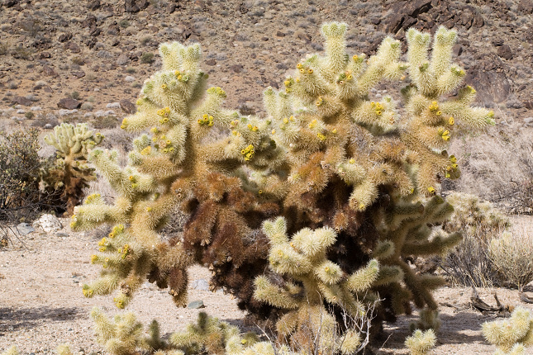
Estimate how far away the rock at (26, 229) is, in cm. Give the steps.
Edges: (16, 229), (34, 229)
Actual span ≈ 30.5 cm
Span in the image = 34 − 16 = 18 px
Focal length ≈ 620 px
Distance = focal length × actual span / span in the image = 620 × 30.5 / 18 = 1050.6 cm
